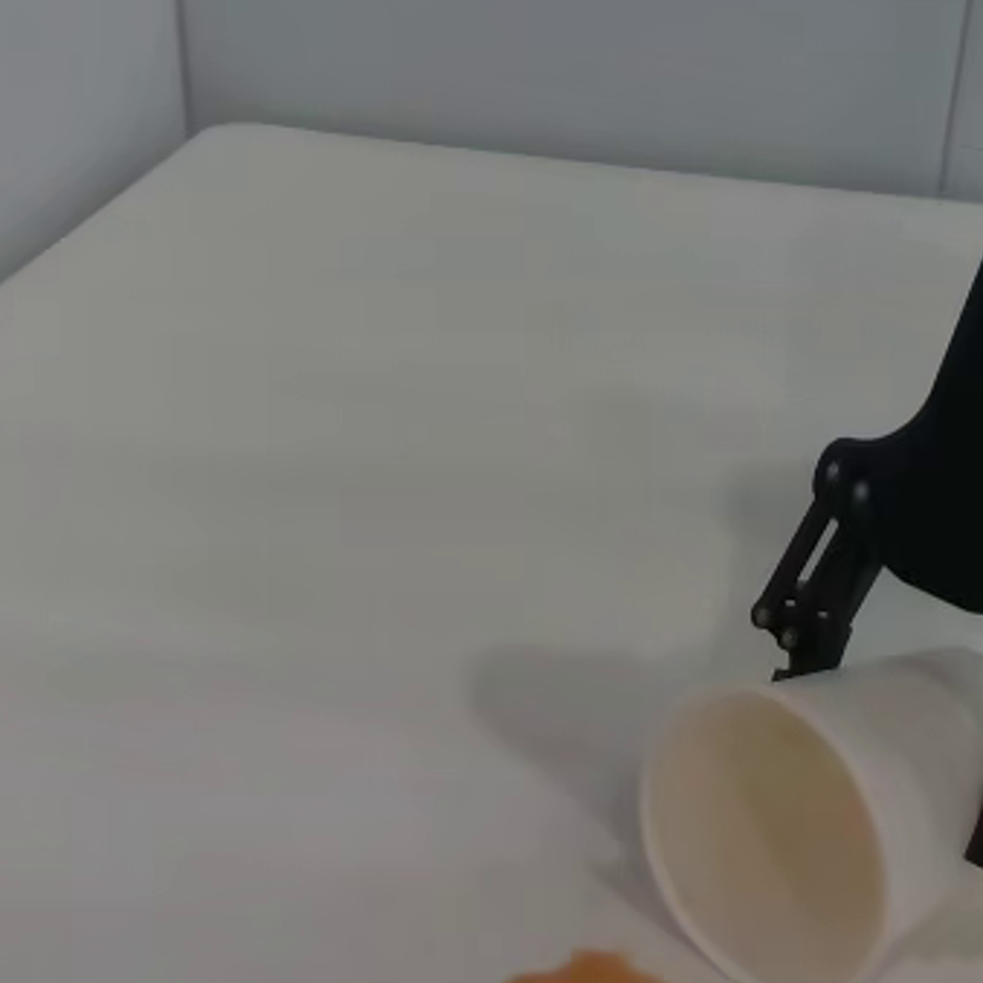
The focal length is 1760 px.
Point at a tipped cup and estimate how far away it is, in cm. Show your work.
Position in the image: (801, 833)
Edges: (739, 685), (947, 904)
Size in pixels = sqrt((947 - 739)^2 + (904 - 685)^2) = 302 px
Physical size: about 6.6 cm
Depth = focal length * physical size / size in pixels = 1760 * 6.6 / 302 = 38.5 cm
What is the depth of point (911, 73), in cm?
85.0
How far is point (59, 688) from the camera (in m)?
0.493
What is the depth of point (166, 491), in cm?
59.1
